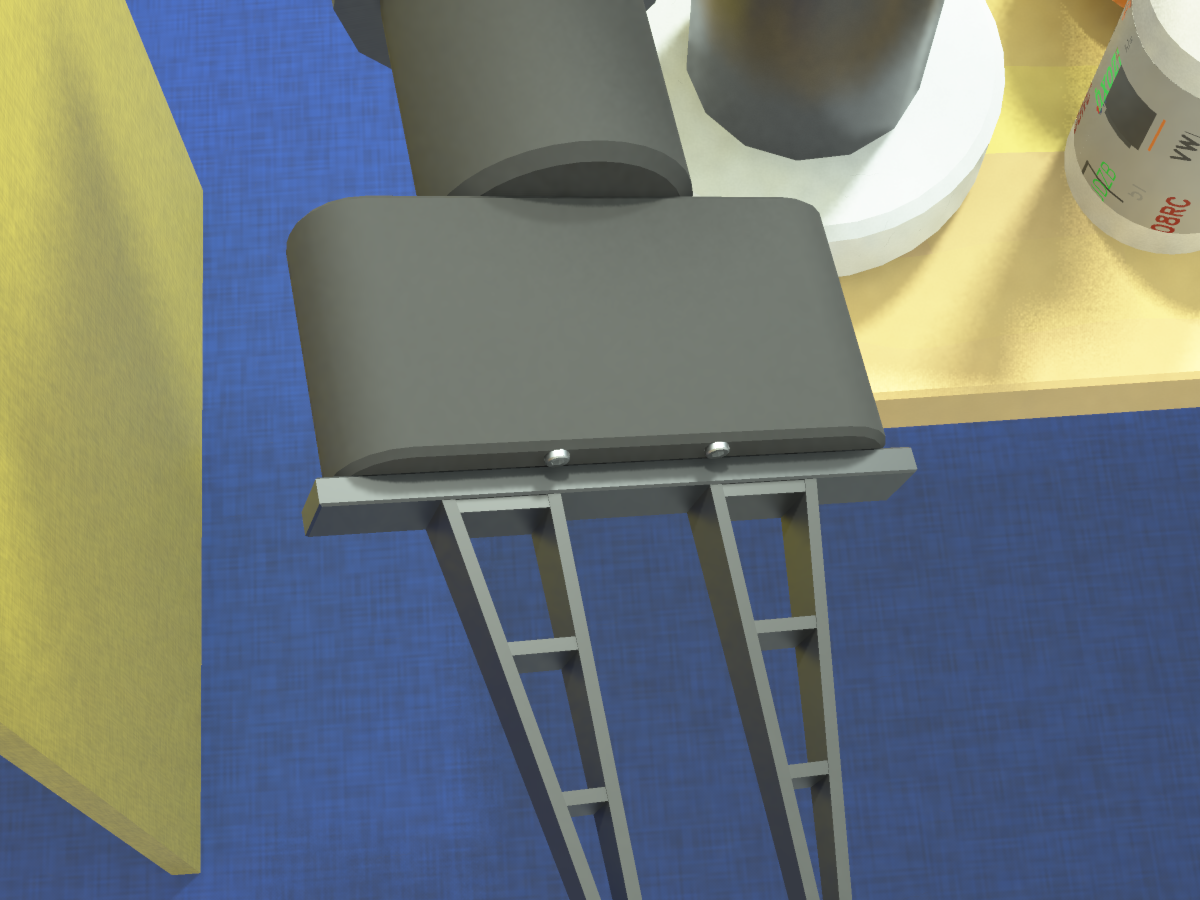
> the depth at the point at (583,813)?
35.2 centimetres.
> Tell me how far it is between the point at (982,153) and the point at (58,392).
60.6 centimetres.
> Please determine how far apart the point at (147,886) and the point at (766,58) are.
95.9 centimetres.
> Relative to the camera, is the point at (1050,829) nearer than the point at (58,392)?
Nope.
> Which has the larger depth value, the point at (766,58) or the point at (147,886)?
The point at (147,886).
